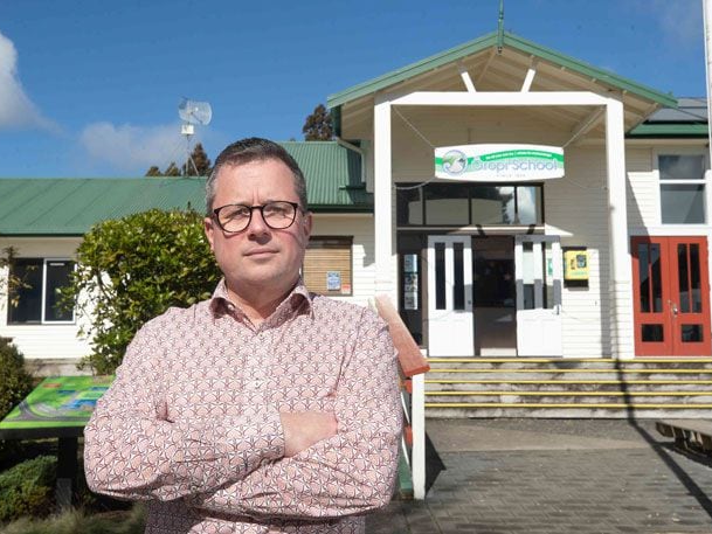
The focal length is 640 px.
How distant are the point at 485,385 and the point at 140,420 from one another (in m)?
9.62

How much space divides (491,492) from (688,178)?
34.7ft

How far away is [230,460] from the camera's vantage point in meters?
1.65

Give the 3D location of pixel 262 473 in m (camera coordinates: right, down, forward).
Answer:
(-0.24, 0.54, 1.67)

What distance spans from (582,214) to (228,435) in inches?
525

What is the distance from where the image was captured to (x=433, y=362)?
11423 millimetres

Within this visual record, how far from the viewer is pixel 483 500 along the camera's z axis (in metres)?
5.94

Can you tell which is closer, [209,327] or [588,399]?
[209,327]

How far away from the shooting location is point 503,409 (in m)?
10.2

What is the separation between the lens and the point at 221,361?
1.91 m

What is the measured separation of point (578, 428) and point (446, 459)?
10.2 feet

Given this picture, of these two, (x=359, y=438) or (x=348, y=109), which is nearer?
(x=359, y=438)

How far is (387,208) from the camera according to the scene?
11.5 meters

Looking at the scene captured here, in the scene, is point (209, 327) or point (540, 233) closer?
point (209, 327)

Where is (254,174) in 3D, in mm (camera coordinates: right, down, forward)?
(-318, -289, 2002)

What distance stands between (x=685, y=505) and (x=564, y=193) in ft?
29.5

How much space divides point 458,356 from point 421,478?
23.5ft

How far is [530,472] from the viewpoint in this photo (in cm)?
699

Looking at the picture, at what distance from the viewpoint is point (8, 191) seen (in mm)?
17512

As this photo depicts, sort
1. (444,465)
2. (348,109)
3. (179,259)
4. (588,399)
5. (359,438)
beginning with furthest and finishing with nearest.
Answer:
1. (348,109)
2. (588,399)
3. (444,465)
4. (179,259)
5. (359,438)

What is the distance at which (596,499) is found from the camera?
6038mm

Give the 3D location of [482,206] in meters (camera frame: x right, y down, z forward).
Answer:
(2.82, -1.36, 14.24)

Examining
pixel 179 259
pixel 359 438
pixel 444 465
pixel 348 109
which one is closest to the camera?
pixel 359 438
